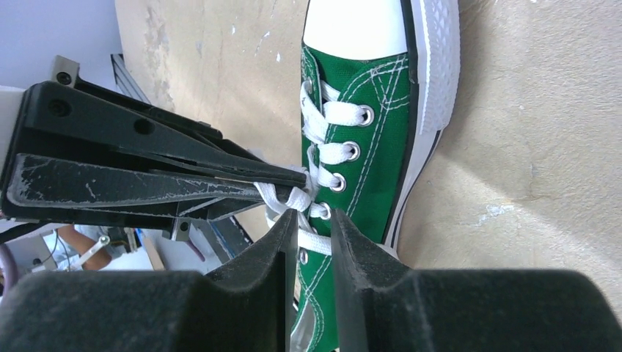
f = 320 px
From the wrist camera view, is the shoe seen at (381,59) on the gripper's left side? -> No.
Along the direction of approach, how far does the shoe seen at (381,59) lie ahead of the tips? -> Something like 45 millimetres.
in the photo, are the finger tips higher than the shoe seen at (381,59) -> No.
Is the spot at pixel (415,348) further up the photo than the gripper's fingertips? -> No.
